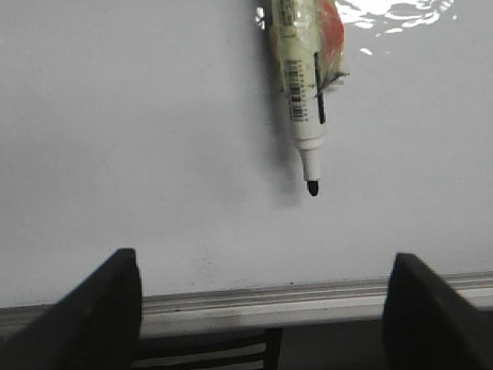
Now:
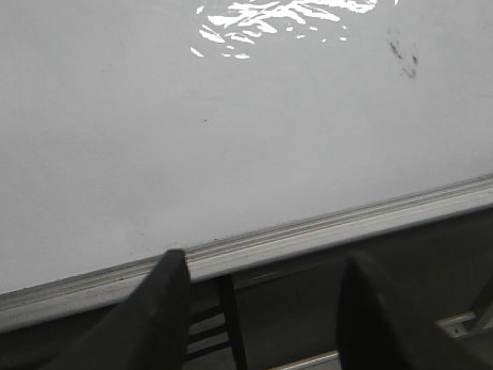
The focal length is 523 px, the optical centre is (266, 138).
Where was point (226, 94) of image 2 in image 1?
[335, 118]
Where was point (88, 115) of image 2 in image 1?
[173, 119]
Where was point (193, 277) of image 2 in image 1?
[254, 322]
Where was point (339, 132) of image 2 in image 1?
[458, 183]
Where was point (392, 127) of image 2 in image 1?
out of view
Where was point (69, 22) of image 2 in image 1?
[171, 7]
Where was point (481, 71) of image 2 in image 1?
out of view
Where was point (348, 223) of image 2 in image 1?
hidden
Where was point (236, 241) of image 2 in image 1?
[313, 289]
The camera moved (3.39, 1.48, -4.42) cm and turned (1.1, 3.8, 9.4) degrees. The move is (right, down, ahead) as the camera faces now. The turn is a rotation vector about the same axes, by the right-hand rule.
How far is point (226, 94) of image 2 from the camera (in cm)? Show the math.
Match in image 1: (335, 118)
Lens distortion: small
Without the rotation = (335, 118) rotated by (-1.1, -3.8, -9.4) degrees = (297, 120)
Disparity in x = 297 - 226 = 71 px
Pixels from centre = 297 - 266 = 31 px
Depth = (focal length × move right - pixels from centre × move ahead) / disparity = (523 × 3.39 - 31 × (-4.42)) / 71 = (1772.97 - (-137.02)) / 71 = 1909.99 / 71 = 26.9 cm
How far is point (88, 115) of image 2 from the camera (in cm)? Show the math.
Match in image 1: (173, 119)
Lens distortion: small
Without the rotation = (173, 119) rotated by (-1.1, -3.8, -9.4) degrees = (136, 147)
Disparity in x = 136 - 88 = 48 px
Pixels from centre = 136 - 266 = -130 px
Depth = (focal length × move right - pixels from centre × move ahead) / disparity = (523 × 3.39 - (-130) × (-4.42)) / 48 = (1772.97 - 574.6) / 48 = 1198.37 / 48 = 25.0 cm
